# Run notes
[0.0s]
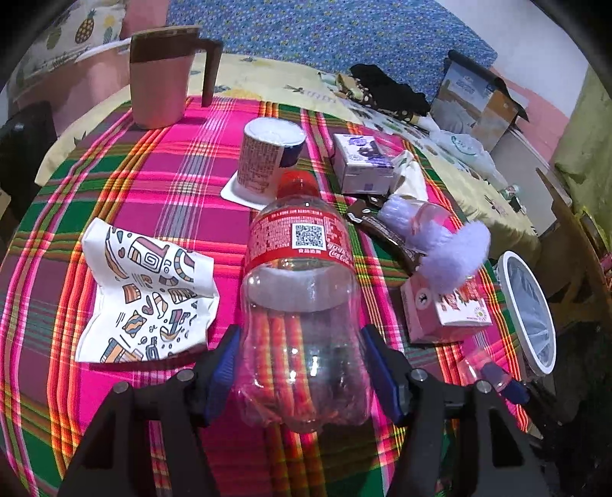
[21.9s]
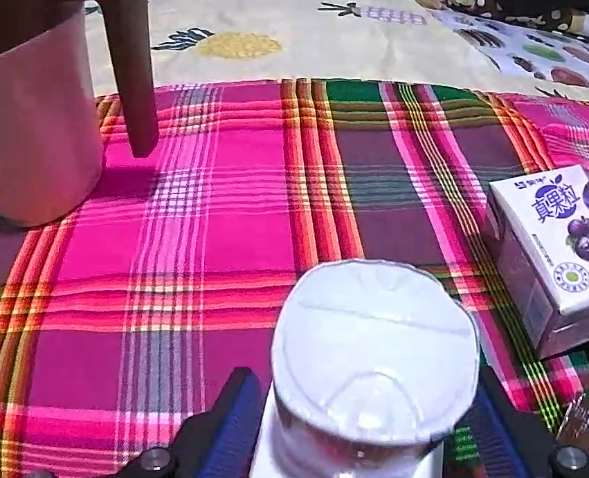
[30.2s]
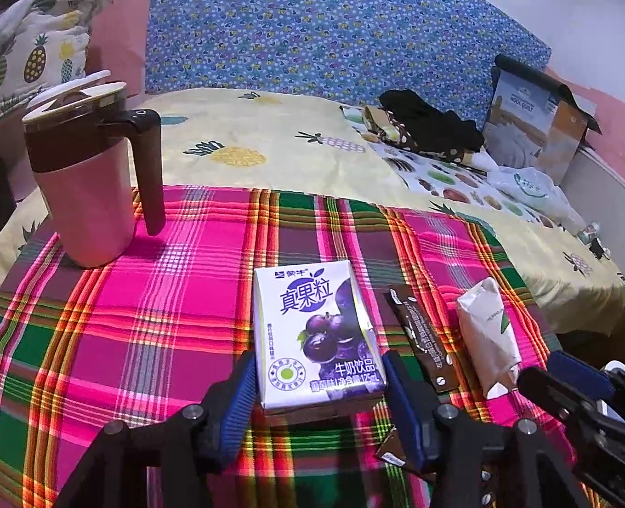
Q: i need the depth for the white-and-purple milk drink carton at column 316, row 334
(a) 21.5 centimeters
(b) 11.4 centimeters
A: b
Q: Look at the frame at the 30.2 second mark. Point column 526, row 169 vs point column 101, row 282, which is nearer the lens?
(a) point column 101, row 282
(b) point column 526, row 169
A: a
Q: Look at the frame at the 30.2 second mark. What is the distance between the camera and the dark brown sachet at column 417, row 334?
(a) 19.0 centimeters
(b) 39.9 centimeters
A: a
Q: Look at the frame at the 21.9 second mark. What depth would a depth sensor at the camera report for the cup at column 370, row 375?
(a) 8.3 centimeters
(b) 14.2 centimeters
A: a
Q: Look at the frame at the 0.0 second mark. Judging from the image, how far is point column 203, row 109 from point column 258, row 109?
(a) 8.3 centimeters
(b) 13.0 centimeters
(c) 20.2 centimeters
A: a
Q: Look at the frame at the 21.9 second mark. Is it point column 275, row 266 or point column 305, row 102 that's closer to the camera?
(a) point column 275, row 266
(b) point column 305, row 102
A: a
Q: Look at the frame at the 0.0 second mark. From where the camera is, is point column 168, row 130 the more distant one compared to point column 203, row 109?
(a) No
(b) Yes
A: a
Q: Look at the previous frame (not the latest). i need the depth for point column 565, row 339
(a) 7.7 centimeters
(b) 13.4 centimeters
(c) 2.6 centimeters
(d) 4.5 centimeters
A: b
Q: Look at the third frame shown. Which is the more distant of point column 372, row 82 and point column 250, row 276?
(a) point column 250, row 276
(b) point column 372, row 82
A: b
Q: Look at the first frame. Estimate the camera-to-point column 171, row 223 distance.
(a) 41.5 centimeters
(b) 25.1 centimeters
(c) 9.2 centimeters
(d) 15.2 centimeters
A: d
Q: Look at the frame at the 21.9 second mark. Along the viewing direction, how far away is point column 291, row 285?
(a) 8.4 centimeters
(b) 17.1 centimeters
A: b
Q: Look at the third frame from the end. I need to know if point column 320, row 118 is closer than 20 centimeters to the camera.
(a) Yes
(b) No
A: b
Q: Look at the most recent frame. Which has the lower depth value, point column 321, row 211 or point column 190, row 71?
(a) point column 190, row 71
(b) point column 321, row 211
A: b
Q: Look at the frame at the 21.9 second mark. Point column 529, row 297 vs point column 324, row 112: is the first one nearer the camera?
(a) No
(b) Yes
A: b
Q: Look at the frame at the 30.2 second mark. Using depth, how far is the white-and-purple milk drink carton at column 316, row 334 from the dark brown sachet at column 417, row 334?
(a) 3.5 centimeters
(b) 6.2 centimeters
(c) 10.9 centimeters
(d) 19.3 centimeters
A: c
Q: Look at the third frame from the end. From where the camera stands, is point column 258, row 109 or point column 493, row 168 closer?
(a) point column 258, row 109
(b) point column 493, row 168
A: a
